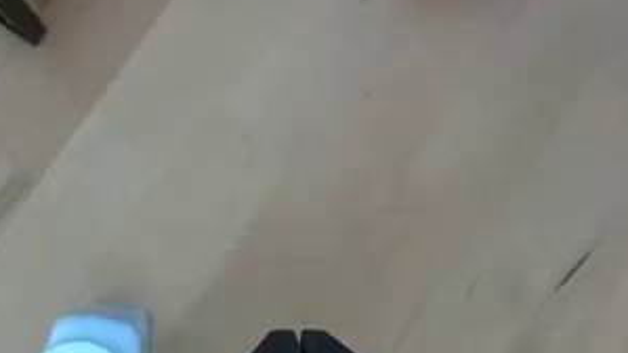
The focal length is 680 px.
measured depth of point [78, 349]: 9.3 inches
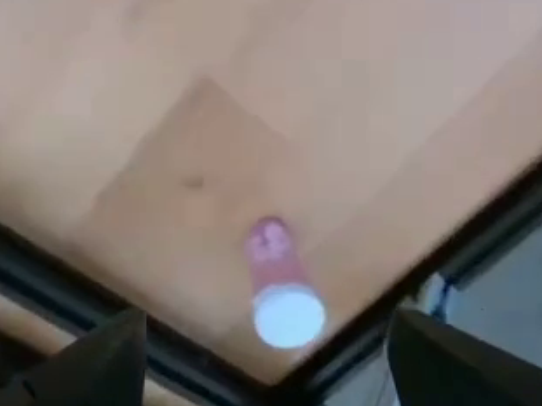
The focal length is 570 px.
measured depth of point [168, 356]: 11.3 inches
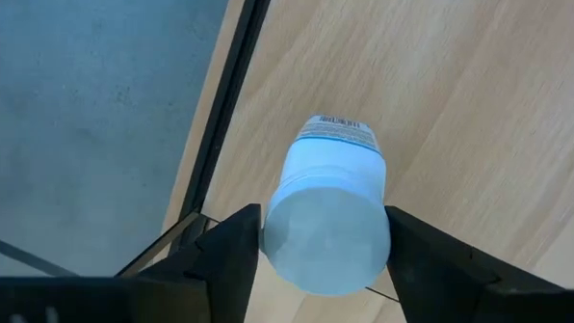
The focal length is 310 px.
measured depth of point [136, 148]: 39.9 inches
